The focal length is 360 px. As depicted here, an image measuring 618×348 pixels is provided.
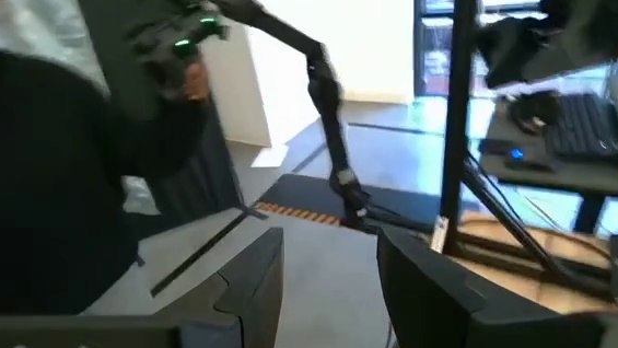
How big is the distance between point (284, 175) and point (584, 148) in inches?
92.76

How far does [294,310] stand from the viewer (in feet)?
5.980

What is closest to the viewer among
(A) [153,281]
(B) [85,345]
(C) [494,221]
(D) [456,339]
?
(B) [85,345]

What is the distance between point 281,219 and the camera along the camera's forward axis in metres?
2.554

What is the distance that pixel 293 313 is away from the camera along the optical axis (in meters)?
1.810

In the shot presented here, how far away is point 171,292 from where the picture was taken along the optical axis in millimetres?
2160

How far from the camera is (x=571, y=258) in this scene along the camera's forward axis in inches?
28.73

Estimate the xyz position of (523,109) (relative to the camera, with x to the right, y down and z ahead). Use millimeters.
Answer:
(704, -210, 1180)

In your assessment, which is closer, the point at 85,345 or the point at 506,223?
the point at 85,345

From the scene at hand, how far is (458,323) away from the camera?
6.2 cm

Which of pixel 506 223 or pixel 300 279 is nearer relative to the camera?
pixel 506 223

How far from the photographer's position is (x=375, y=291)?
185.1 centimetres

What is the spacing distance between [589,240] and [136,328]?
958 millimetres

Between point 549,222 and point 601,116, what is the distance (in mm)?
464

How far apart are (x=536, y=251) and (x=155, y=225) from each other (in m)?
2.553

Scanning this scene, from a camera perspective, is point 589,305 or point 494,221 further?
point 494,221

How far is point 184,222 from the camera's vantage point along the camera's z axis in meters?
2.717

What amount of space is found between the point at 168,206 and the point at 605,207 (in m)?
2.498

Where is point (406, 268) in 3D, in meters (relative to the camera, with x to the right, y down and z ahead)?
(0.023, 0.022, 0.083)

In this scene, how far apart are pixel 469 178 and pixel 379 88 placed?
3079 millimetres

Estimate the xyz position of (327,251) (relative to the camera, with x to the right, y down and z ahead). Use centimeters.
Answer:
(11.3, 47.5, 218.1)

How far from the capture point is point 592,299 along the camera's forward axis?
665mm

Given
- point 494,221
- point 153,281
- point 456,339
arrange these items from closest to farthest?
point 456,339 < point 494,221 < point 153,281
